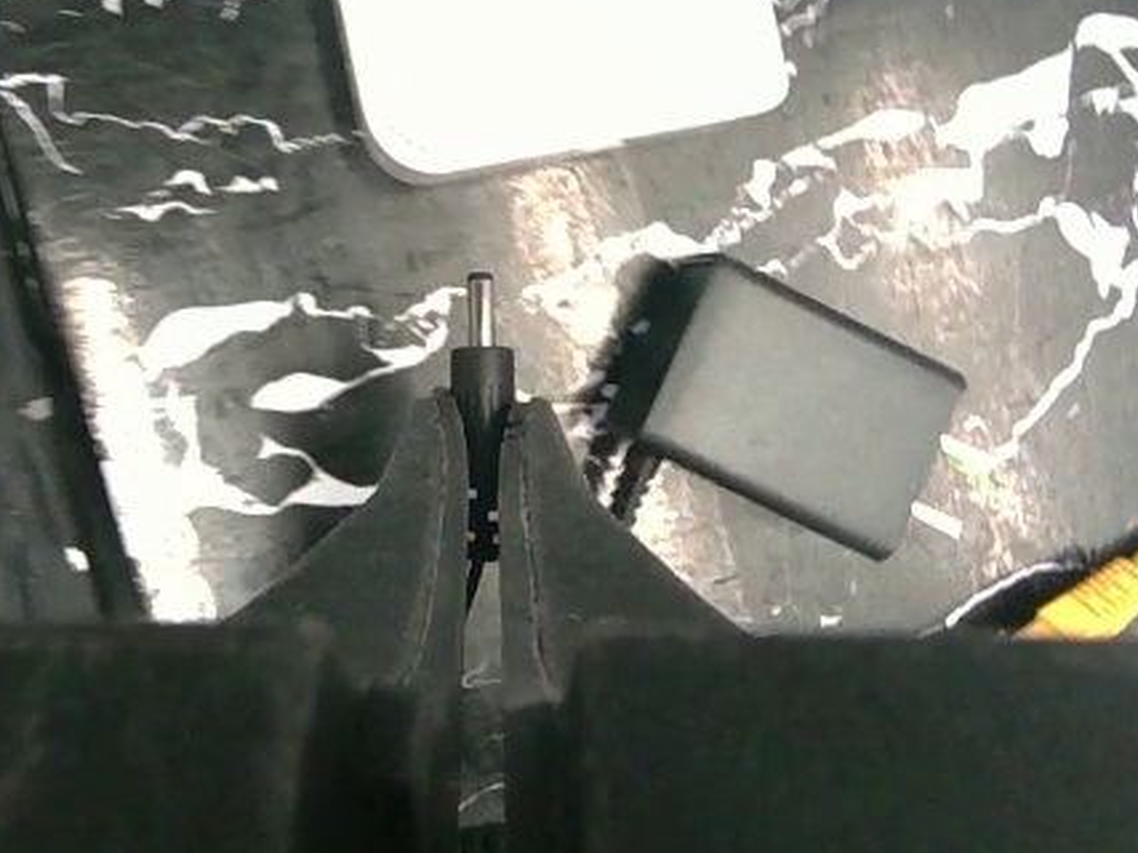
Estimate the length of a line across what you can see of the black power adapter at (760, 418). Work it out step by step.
Real span ≈ 5.7 cm
Edge pixels: (611, 360), (921, 482)
Span in pixels = √((921 − 611)² + (482 − 360)²) = 333 px
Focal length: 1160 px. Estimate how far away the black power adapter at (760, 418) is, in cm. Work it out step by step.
Depth = focal length × real span / span in pixels = 1160 × 5.7 / 333 = 19.9 cm
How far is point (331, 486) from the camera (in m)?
0.202
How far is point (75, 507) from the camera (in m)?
0.197
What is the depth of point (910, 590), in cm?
21.7
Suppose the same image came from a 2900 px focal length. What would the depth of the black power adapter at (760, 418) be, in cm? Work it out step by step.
Depth = focal length × real span / span in pixels = 2900 × 5.7 / 333 = 49.6 cm
